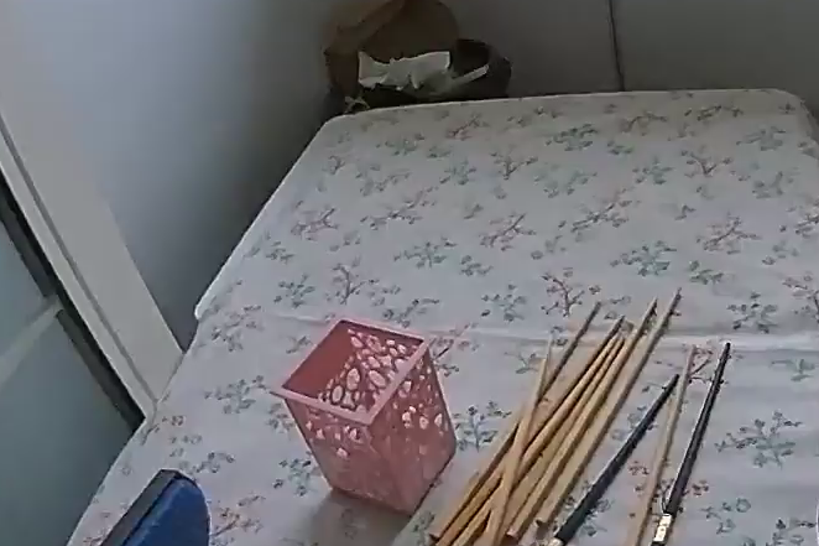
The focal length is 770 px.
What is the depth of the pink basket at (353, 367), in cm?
49.5
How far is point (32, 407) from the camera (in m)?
0.490
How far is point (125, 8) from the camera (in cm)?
70.6
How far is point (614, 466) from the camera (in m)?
0.477
